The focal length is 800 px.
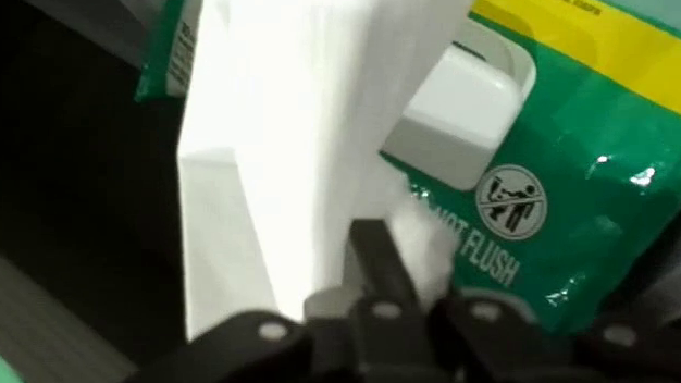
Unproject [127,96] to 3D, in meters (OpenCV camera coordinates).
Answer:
(-0.179, -0.080, 0.655)

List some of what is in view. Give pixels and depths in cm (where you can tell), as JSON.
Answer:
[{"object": "green packet", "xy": [638, 156], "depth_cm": 29.7}, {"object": "limp white sheet", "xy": [333, 58]}]

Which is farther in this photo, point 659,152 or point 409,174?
point 409,174

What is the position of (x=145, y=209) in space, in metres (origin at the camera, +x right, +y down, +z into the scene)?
(-0.155, 0.014, 0.621)

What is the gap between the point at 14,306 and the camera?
24.3 cm

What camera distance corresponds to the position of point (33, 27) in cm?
69.1

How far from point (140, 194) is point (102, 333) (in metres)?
0.40

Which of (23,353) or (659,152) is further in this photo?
(659,152)

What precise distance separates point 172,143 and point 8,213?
0.909ft

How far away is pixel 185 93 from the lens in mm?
377

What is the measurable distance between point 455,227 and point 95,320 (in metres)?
0.16

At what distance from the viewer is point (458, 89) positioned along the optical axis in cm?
30.0

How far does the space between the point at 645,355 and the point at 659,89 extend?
7.47 inches

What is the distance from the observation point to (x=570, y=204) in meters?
0.31

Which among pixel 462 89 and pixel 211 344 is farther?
pixel 462 89

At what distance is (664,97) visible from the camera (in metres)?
0.29

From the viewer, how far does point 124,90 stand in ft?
2.15

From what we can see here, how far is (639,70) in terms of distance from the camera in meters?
0.29
